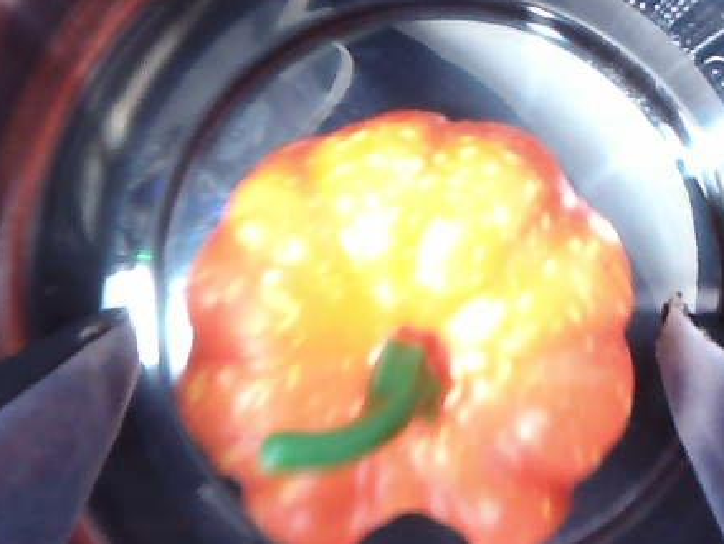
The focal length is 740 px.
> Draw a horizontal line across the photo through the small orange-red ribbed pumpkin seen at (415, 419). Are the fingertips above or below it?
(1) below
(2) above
2
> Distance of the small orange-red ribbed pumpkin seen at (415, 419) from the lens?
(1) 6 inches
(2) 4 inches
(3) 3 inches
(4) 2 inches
2
